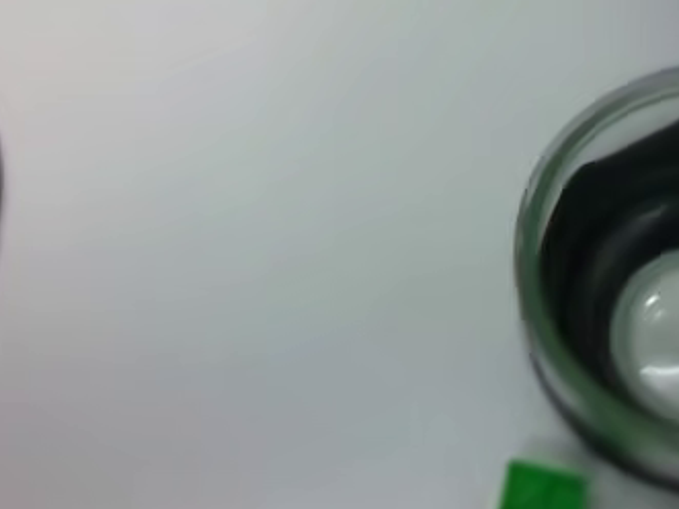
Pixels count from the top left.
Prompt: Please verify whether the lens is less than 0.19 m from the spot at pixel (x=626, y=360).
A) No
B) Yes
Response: A

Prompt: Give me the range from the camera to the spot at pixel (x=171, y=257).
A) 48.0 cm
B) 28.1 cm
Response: B

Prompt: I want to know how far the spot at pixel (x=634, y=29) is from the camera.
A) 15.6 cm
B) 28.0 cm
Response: B

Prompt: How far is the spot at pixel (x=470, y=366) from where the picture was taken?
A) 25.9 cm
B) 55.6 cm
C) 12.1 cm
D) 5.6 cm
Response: A

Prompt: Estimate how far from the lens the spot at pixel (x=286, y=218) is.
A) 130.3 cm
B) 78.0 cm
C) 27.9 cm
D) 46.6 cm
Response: C

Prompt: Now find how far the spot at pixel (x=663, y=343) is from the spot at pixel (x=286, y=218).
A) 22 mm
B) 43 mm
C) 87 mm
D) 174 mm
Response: C

